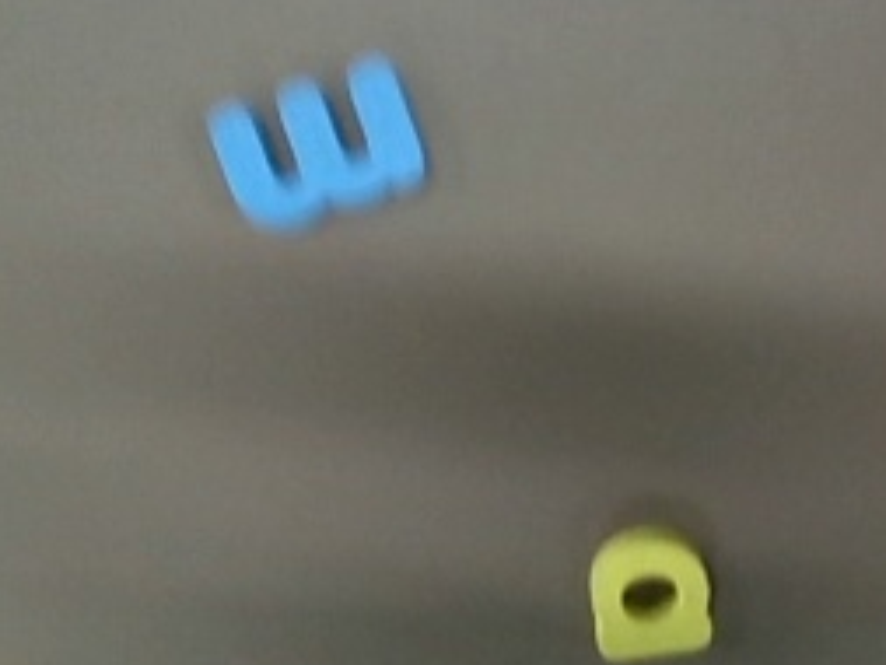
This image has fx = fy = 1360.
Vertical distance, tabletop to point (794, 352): 0.0 cm.
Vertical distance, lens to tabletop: 26.2 cm.
